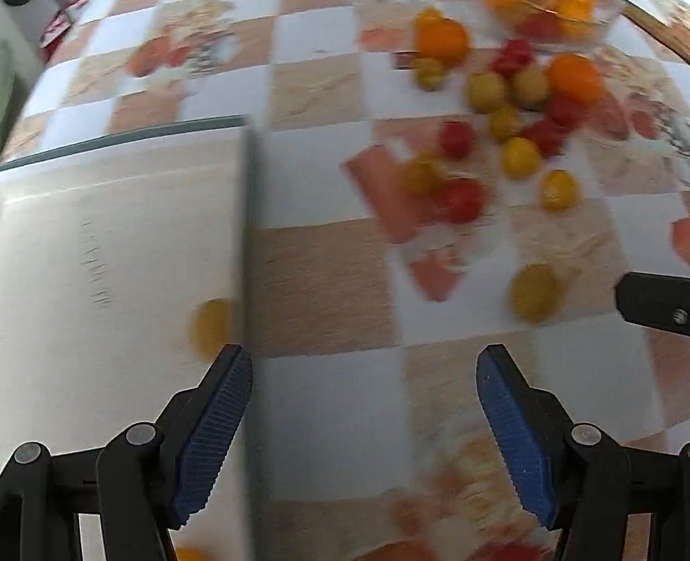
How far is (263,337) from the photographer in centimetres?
19.3

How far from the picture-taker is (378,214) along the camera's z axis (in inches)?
8.27

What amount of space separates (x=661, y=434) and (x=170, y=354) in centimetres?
24.4

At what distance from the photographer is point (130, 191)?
222 millimetres

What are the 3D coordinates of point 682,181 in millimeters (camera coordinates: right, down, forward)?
(219, -59, 200)

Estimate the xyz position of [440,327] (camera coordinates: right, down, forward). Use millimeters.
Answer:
(44, 22, 187)

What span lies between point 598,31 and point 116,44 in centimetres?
39.8

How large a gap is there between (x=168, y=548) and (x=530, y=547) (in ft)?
0.532

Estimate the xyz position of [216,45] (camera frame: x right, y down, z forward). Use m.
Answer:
(-0.103, -0.180, 0.277)

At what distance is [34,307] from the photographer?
0.651ft

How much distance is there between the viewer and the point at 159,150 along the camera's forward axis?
0.210 meters

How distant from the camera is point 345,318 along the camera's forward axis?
19.2 cm

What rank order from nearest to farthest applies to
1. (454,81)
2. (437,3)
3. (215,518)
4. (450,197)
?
(215,518)
(450,197)
(454,81)
(437,3)

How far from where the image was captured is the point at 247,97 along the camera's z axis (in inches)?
9.86

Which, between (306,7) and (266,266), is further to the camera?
(306,7)

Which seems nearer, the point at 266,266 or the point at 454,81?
the point at 266,266

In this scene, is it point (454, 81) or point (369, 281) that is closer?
point (369, 281)

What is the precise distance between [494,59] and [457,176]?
9.3 cm

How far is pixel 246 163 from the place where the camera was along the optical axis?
192 millimetres

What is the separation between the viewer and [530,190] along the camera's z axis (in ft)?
0.683

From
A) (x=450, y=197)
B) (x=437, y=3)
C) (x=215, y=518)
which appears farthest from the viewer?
(x=437, y=3)

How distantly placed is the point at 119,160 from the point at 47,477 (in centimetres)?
20.0

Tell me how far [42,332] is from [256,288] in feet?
0.436
